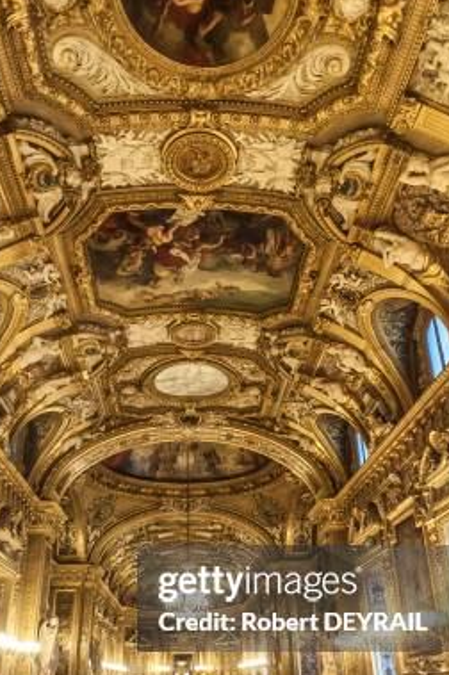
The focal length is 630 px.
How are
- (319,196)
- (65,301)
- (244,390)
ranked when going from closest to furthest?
(319,196) < (65,301) < (244,390)

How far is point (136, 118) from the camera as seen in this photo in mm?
9414

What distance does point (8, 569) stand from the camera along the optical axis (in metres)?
14.8

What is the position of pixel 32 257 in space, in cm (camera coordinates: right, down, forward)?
(-339, -138, 1139)

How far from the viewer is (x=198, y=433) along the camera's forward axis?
20338 mm

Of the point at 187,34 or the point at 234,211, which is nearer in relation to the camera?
the point at 187,34

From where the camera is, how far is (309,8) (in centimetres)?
807

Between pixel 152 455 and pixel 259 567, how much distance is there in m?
9.58

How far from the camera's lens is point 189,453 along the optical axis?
25115mm

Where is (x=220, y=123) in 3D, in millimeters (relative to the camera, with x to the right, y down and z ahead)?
(-66, -3061, 9623)

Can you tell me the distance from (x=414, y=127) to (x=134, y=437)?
43.9 feet

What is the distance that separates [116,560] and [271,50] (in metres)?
29.9

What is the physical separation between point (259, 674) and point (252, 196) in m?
37.1

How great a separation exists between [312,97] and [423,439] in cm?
645

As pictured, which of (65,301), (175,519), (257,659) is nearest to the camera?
(65,301)

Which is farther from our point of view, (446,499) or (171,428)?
(171,428)

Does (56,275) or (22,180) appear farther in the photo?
(56,275)

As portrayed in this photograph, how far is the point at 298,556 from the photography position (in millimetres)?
24376

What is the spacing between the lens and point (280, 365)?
15.5 metres

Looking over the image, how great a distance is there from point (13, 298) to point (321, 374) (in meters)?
7.40

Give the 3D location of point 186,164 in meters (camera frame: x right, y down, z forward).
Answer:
(-0.60, -2.67, 10.32)

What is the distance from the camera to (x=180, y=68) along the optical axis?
347 inches

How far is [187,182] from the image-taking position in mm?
10535
